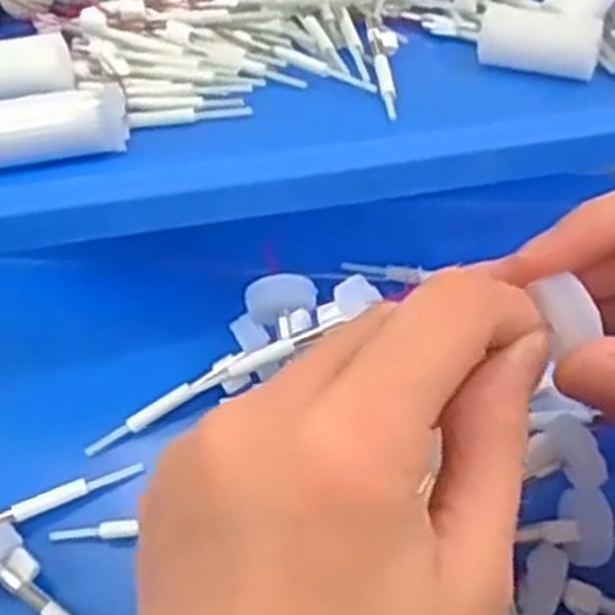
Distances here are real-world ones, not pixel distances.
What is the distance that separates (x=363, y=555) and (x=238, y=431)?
3.0 centimetres

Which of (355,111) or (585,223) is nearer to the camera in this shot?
(585,223)

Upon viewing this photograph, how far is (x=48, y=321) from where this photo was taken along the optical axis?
0.333 meters

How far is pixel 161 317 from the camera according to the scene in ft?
1.084

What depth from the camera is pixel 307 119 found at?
32.6 cm

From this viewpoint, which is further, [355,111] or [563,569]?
[355,111]

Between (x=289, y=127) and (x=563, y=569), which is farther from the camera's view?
(x=289, y=127)

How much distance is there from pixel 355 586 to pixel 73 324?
19.6 cm

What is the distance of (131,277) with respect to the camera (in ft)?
1.099

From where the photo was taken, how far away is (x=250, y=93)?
0.335 meters

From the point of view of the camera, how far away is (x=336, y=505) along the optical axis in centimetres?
16.2

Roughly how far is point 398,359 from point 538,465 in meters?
0.104

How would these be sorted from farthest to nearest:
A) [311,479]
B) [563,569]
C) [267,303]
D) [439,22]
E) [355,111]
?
[439,22] > [355,111] > [267,303] > [563,569] > [311,479]

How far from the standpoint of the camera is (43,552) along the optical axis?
28.0 centimetres

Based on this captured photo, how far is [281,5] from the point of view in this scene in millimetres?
364

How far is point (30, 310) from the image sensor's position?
0.334 meters

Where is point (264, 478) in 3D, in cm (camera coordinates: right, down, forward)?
(-0.7, 2.9, 16.5)

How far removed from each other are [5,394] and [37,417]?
1.4cm

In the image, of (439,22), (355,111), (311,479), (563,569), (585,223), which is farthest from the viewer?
(439,22)

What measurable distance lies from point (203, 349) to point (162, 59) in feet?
0.340

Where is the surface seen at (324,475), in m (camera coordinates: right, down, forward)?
(0.003, 0.028, 0.163)

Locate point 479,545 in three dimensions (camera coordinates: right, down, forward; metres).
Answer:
(0.032, 0.044, 0.179)

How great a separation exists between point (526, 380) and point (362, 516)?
0.058 m
